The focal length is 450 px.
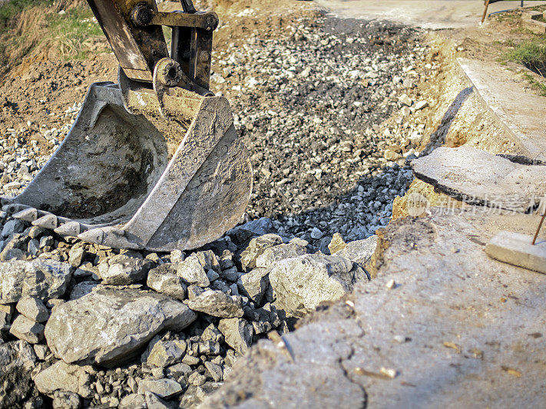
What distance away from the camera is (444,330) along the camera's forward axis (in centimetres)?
186

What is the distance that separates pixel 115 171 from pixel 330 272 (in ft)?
7.24

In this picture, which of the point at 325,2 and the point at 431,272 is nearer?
the point at 431,272

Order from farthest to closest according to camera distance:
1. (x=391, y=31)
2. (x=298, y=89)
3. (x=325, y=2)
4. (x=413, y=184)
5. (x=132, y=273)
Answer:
(x=325, y=2), (x=391, y=31), (x=298, y=89), (x=413, y=184), (x=132, y=273)

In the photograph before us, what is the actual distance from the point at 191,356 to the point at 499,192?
2.19 meters

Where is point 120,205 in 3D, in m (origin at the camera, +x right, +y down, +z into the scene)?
(-1.31, 0.01, 3.82)

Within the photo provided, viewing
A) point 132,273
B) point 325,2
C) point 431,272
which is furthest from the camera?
point 325,2

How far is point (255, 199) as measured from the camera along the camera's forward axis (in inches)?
195

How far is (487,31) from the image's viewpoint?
7.37 m

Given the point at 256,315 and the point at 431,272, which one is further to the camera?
the point at 256,315

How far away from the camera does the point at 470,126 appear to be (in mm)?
4880

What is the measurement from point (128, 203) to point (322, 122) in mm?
3096

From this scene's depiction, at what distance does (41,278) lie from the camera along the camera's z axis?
8.60 feet

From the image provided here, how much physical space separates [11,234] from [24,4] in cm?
946

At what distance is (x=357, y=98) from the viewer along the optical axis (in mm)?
6484

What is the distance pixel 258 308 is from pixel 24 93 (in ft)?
20.8

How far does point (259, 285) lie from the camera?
3.02 meters

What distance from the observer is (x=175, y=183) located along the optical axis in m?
3.01

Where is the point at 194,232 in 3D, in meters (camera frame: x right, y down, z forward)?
(-0.57, 0.21, 3.22)

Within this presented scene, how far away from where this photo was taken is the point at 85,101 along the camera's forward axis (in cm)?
366

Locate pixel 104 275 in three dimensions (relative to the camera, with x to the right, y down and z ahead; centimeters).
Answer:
(-106, 45, 281)

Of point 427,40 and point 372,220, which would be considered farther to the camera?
point 427,40

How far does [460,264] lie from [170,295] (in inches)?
65.4
